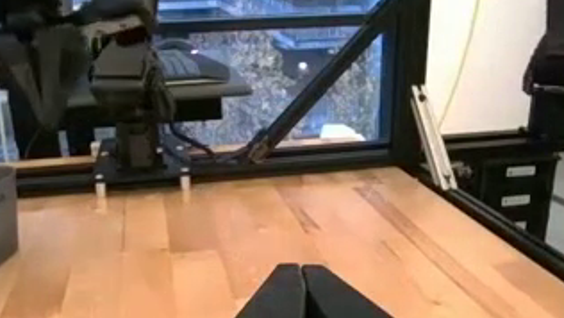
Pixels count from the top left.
What's nearer the camera in this picture, the point at column 379, row 120 or the point at column 52, row 111? -> the point at column 52, row 111
In terms of distance to the camera, which is greater: the point at column 327, row 125 or the point at column 79, row 50? -> the point at column 327, row 125
Using depth, how far is the point at column 79, row 50 from the point at column 152, row 18? -> about 2.7 in
How far back from the lens is the point at column 152, row 18? -> about 19.5 in
distance from the point at column 379, row 120 to the point at column 38, row 56? -> about 19.6 in
